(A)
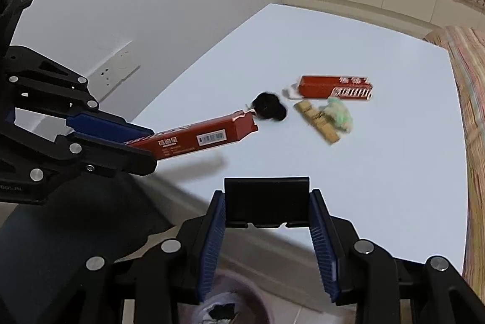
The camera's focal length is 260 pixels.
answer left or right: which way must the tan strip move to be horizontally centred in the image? Left
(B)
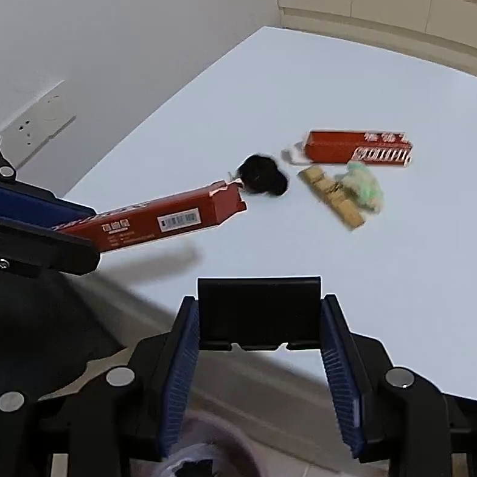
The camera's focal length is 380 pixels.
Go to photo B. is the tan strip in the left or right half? Right
